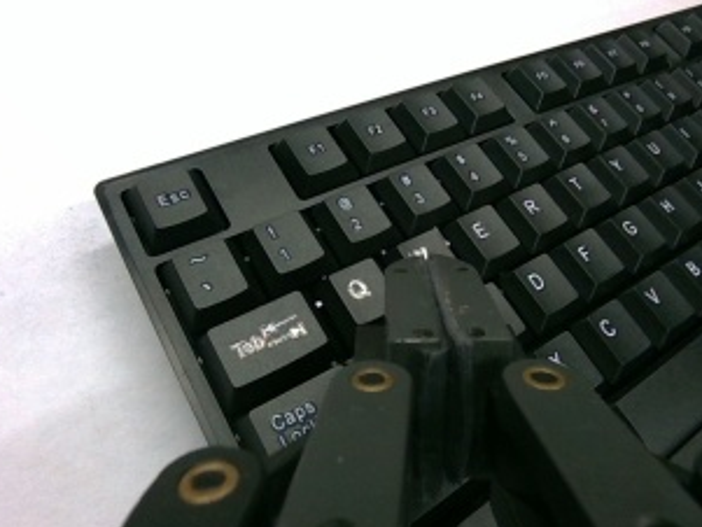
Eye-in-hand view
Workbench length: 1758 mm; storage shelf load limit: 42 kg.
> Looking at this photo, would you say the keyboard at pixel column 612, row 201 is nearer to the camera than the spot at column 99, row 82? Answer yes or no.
yes
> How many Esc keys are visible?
There is one Esc key visible.
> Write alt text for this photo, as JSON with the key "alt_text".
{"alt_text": "A black robotic gripper over the left side of a black computer keyboard on a white surface."}
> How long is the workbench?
1758 mm
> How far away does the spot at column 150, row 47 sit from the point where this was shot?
174 mm
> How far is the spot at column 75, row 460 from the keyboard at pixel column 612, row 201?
149 mm
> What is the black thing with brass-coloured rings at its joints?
A robotic gripper
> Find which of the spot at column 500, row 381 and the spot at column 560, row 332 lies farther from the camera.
the spot at column 560, row 332
